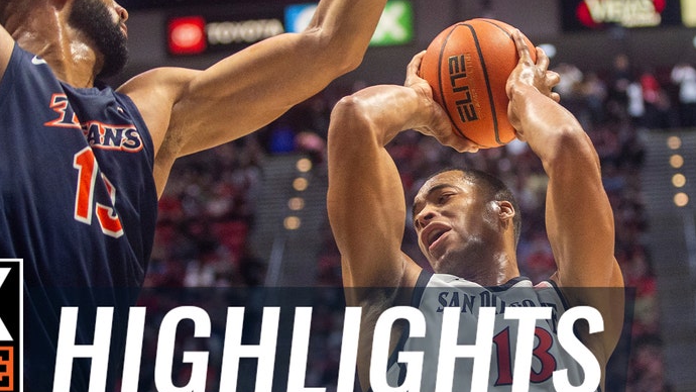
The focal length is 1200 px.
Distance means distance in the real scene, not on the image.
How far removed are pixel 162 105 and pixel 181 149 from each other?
0.15m

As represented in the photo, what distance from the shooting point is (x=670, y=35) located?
21532mm

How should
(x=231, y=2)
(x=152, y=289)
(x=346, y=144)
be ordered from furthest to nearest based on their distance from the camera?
(x=231, y=2) → (x=152, y=289) → (x=346, y=144)

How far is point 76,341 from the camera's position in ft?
7.59

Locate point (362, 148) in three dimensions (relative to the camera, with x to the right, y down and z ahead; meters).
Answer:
(0.04, -0.14, 3.42)

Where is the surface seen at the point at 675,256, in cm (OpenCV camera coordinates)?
(425, 78, 1549)

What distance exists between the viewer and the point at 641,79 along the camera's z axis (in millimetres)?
20157

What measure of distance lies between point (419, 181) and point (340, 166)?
12876 mm

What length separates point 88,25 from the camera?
271 cm

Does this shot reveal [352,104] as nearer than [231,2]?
Yes

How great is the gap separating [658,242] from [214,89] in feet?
44.7

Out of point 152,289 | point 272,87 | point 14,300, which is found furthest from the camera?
point 152,289

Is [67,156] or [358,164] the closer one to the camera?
[67,156]

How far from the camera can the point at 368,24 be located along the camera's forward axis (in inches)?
111

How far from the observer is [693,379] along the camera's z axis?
43.7 ft

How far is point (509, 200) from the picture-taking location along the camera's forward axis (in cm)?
382

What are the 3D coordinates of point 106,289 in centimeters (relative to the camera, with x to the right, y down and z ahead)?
(-49, 19, 243)

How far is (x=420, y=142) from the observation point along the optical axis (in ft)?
59.0

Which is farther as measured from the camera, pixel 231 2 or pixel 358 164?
pixel 231 2

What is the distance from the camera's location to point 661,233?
16.0 meters

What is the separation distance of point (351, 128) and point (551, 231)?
0.65 meters

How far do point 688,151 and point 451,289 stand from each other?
593 inches

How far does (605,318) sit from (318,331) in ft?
35.3
